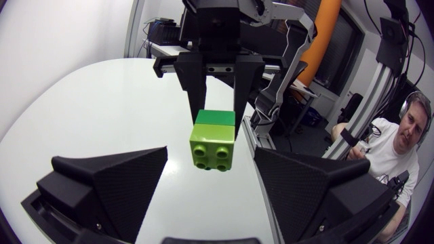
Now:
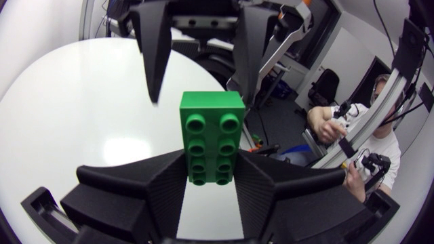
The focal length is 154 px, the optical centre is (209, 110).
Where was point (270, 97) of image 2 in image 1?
[300, 124]
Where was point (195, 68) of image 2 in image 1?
[229, 91]
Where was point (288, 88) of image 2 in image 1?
[318, 116]
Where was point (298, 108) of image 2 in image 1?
[327, 135]
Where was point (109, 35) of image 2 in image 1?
[149, 57]
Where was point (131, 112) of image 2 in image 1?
[173, 119]
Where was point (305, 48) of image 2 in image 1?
[334, 74]
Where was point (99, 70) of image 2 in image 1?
[145, 83]
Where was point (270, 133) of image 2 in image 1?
hidden
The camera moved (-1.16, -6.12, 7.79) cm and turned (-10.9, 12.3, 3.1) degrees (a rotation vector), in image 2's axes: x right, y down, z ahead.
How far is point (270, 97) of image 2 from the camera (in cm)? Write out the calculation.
Match in image 1: (300, 124)
Lens distortion: too large to triangulate
Depth ≈ 263.6 cm
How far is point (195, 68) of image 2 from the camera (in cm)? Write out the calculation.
Match in image 1: (229, 91)
Lens distortion: small
Without the rotation = (229, 91) rotated by (10.9, -12.3, -3.1) degrees = (194, 60)
Disparity in y = 60 - 68 = -8 px, too small to triangulate
Depth ≈ 71.9 cm
